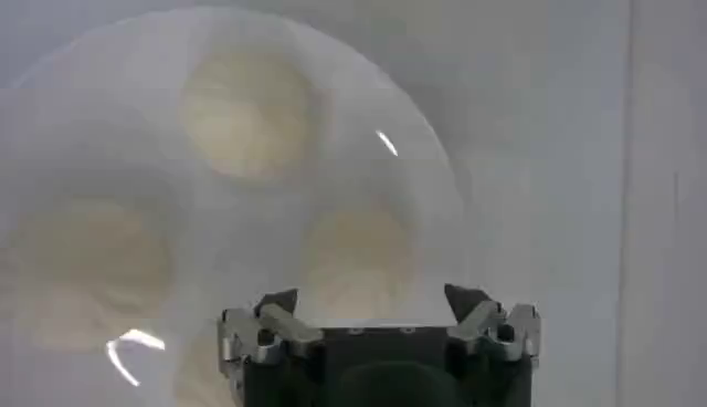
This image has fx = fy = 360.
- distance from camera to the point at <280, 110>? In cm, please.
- About 24.0 cm.
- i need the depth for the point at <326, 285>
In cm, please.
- About 25.0 cm.
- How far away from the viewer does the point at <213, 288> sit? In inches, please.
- About 9.1 in.
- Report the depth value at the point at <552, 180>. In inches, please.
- About 12.4 in.
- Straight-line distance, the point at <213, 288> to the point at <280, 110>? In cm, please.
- About 12.4 cm.
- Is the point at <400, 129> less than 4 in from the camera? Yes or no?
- No.
